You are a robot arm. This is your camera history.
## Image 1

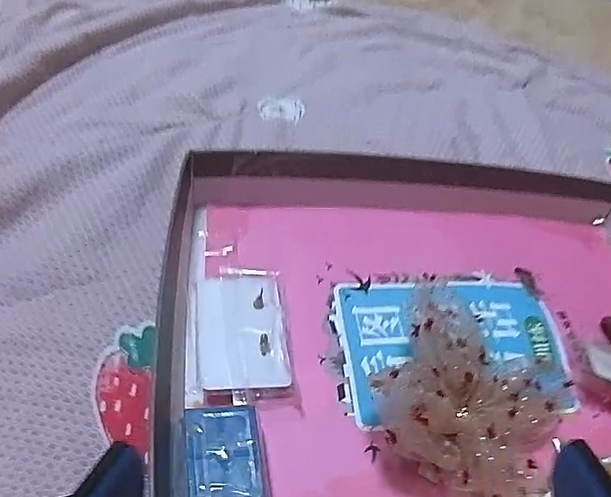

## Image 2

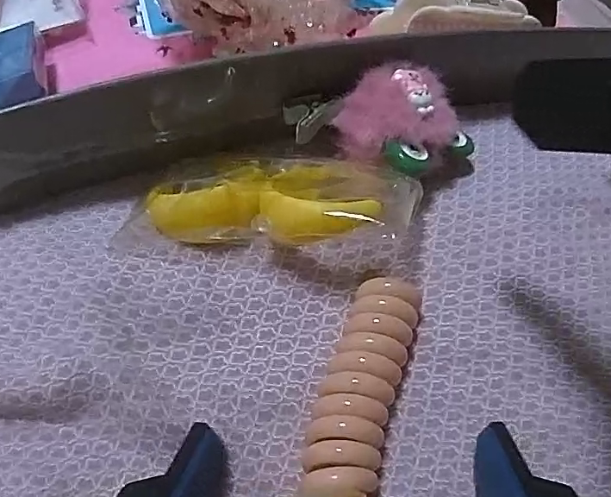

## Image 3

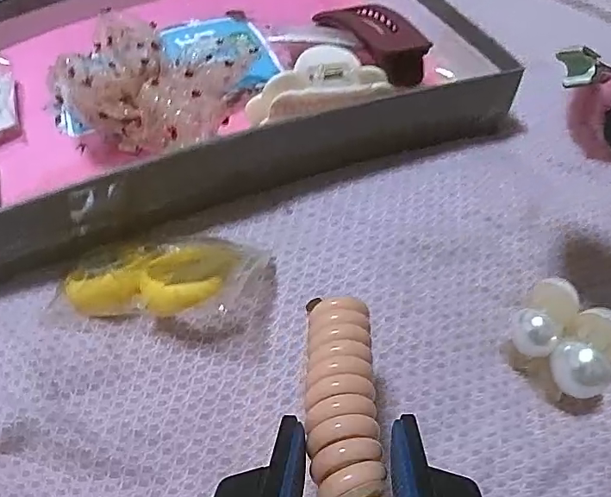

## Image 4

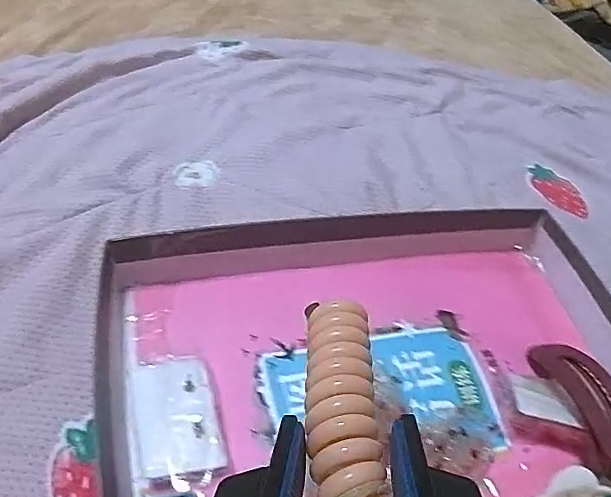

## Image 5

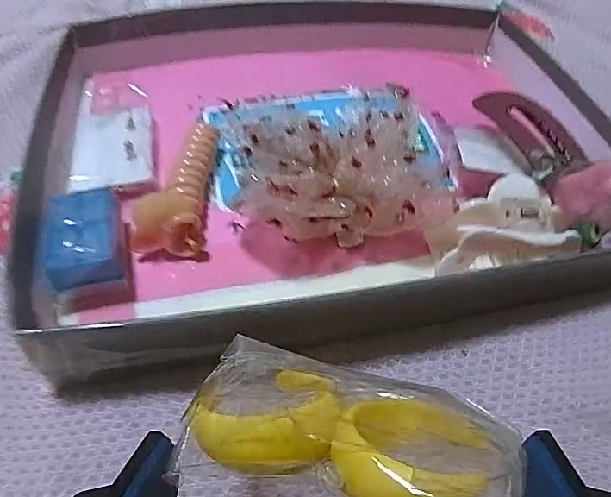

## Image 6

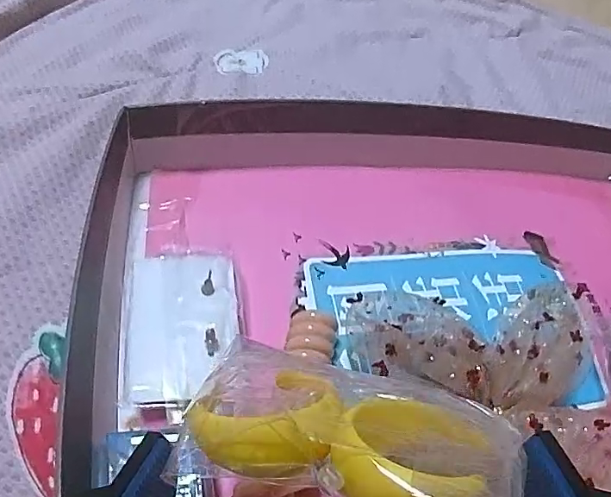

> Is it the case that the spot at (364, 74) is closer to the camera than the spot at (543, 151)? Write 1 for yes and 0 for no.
0
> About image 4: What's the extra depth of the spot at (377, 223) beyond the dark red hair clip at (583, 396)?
about 8.2cm
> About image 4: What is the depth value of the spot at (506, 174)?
about 44.8cm
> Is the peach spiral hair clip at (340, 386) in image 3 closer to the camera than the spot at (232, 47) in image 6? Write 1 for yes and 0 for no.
1
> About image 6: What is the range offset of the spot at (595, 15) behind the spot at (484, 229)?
about 31.4cm
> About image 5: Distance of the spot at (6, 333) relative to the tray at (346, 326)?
about 14.0cm
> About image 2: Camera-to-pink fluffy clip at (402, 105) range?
about 15.3cm
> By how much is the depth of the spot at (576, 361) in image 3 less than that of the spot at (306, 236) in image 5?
5.0cm
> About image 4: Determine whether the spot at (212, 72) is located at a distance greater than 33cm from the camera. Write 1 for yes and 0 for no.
1
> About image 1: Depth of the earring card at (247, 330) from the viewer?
about 24.3cm
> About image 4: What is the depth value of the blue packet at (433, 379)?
about 28.5cm
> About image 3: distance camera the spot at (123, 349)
about 18.3cm
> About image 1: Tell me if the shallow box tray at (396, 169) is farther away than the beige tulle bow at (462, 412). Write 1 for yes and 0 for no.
1
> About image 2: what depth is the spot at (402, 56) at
about 16.4cm
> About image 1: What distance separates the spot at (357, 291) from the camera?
about 28.1cm
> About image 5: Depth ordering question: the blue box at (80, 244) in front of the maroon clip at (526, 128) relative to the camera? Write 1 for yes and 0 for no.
1
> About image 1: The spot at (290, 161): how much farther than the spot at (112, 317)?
about 5.6cm
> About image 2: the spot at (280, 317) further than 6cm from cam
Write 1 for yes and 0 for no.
1
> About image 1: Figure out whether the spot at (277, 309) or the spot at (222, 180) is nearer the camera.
the spot at (277, 309)
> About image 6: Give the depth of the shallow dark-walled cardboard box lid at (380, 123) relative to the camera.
about 26.1cm
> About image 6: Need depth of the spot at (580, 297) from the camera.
about 22.8cm
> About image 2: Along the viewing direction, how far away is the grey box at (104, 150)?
about 15.5cm
